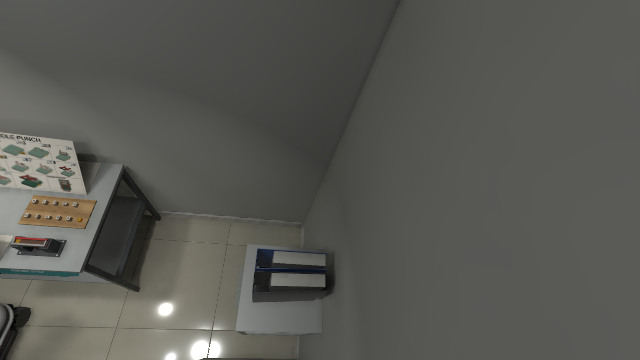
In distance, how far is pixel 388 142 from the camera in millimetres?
807

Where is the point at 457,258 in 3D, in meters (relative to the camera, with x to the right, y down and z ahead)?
(0.221, 0.126, 0.468)

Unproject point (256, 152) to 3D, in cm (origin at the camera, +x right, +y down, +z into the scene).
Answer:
(-33.2, -14.4, 152.0)

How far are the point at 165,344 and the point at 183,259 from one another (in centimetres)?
55.5

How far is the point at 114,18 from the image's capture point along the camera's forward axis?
894 millimetres

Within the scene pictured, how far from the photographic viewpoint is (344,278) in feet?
3.558

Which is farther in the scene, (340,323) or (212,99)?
(212,99)

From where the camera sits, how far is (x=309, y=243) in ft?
6.629

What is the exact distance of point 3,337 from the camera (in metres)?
1.649

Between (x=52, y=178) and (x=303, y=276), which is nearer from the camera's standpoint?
(x=303, y=276)

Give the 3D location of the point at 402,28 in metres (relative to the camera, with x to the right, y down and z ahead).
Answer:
(0.226, -0.415, 0.798)

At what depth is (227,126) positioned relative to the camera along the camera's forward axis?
4.391 ft

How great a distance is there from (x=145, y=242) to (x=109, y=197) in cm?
80.3

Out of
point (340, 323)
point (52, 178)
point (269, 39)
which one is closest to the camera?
point (269, 39)

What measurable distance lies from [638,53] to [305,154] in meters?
1.320

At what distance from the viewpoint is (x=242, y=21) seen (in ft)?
2.939

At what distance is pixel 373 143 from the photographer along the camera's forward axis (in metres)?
0.930

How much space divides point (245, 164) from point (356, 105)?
74.7 centimetres

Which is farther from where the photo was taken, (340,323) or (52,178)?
(52,178)

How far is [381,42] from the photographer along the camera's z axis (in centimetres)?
95.1

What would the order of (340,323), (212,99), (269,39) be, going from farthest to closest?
(212,99)
(340,323)
(269,39)

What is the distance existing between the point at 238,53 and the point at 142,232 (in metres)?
1.824

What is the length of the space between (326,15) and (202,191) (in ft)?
4.732
